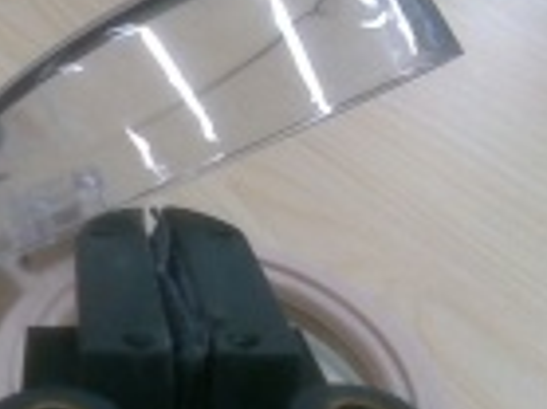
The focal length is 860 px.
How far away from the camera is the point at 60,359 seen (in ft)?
0.261

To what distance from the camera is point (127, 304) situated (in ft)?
0.273

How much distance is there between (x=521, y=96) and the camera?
0.474 meters

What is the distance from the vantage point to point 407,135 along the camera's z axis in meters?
0.422

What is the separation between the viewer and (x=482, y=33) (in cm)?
53.1

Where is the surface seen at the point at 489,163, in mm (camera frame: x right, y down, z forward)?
(93, -18, 415)

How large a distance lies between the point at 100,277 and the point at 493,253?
0.288 meters

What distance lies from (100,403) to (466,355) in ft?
0.820

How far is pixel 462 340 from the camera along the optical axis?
1.022 feet

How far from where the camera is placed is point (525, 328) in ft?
1.062

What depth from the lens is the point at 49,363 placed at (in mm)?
79

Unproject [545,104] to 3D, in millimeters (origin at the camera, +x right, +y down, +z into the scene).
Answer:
(130, -50, 470)

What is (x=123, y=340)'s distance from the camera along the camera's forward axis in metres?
0.077

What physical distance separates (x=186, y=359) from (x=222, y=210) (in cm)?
26.8

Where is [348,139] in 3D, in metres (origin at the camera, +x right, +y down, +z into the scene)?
(0.031, -0.029, 0.408)
